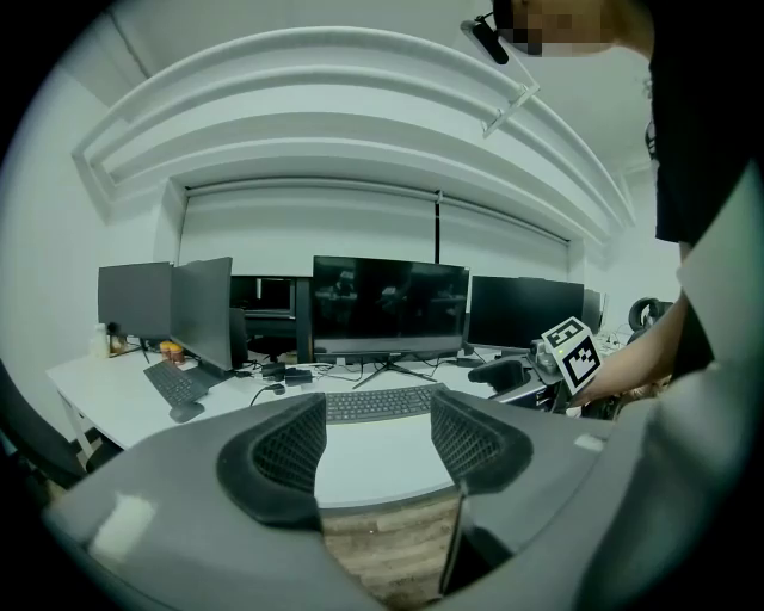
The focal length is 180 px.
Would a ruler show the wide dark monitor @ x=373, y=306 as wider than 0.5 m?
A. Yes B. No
B. No

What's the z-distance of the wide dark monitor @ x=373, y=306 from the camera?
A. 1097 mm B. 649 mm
B. 649 mm

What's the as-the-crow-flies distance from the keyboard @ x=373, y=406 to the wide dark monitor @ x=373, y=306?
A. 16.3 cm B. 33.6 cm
B. 33.6 cm

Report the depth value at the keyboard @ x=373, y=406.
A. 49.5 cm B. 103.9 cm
A. 49.5 cm

